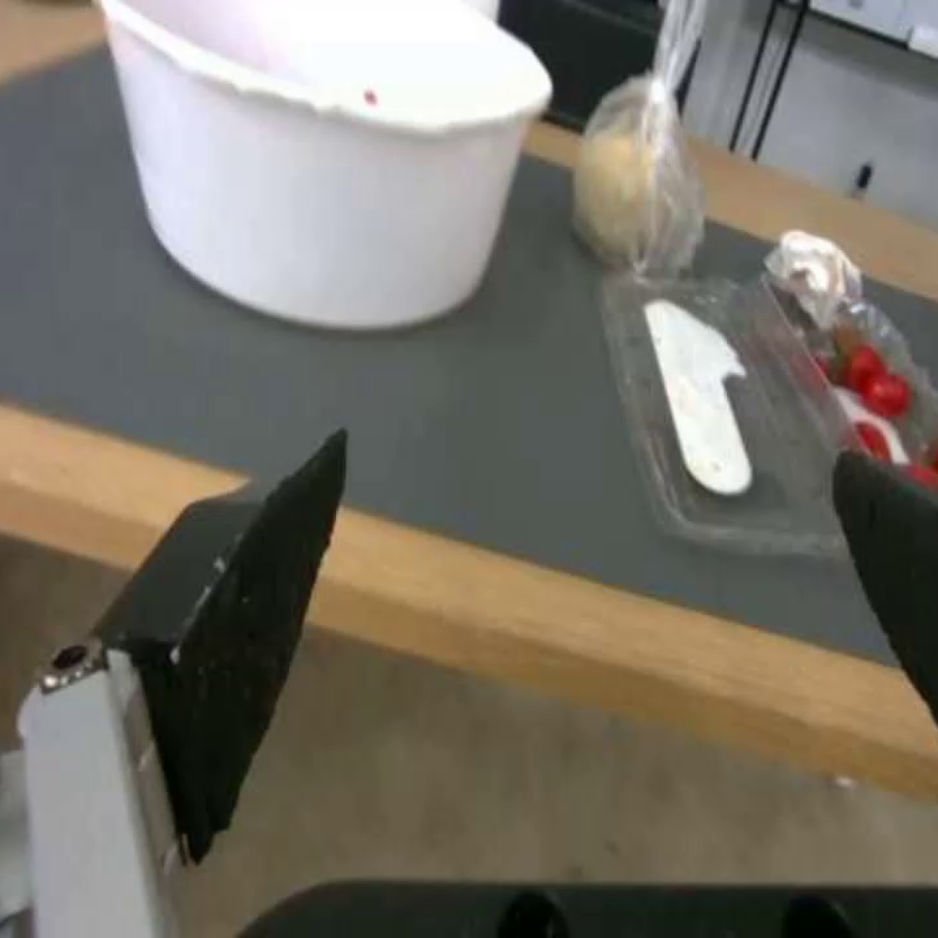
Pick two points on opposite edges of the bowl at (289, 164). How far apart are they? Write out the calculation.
Real span ≈ 17.2 cm
Endpoints: (134, 164), (517, 164)
Span in the image = 517 - 134 = 383 px
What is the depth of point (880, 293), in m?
0.575
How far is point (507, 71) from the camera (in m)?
0.369
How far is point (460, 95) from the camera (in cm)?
39.6
